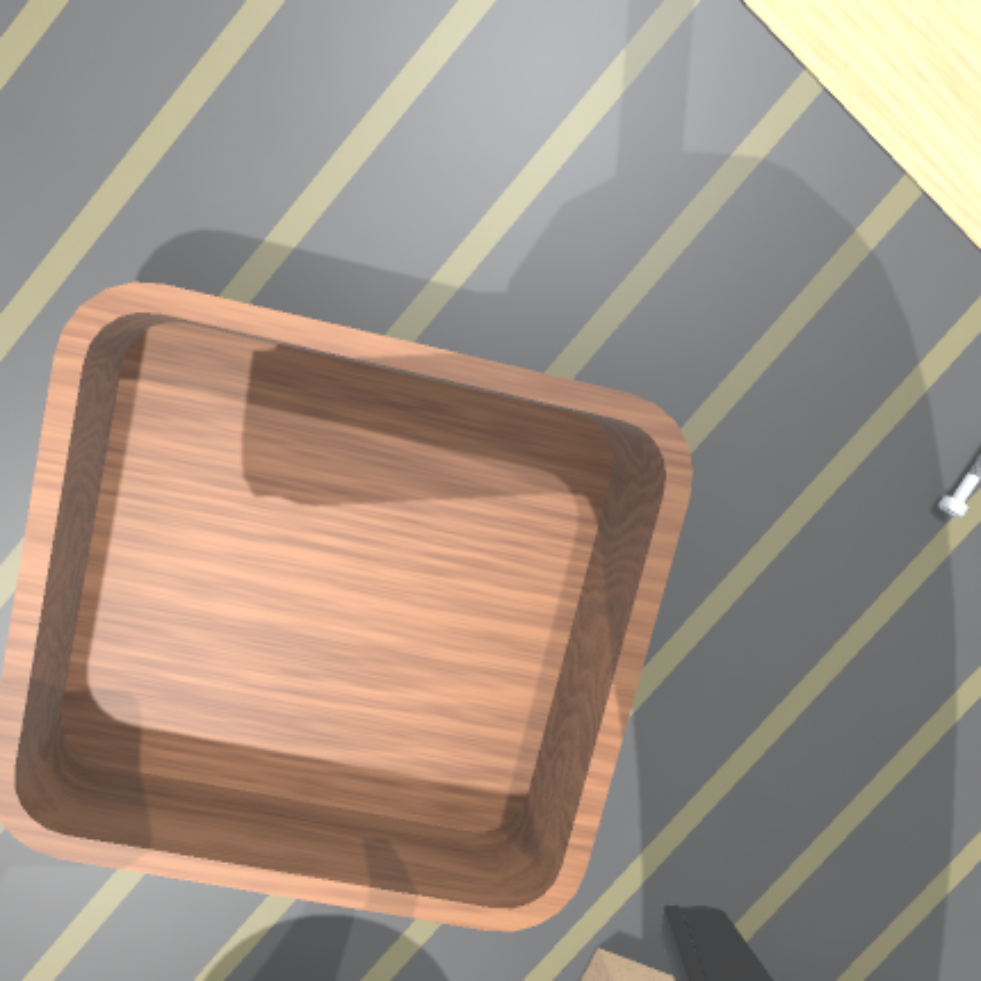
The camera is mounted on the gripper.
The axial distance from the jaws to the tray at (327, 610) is 0.152m.
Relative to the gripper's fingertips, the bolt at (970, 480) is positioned 0.186m to the right, 0.007m up and 0.174m forward.
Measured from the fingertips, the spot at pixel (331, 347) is 0.138m away.
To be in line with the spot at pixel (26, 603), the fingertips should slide 0.083m to the left.
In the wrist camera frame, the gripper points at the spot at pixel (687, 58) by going up.
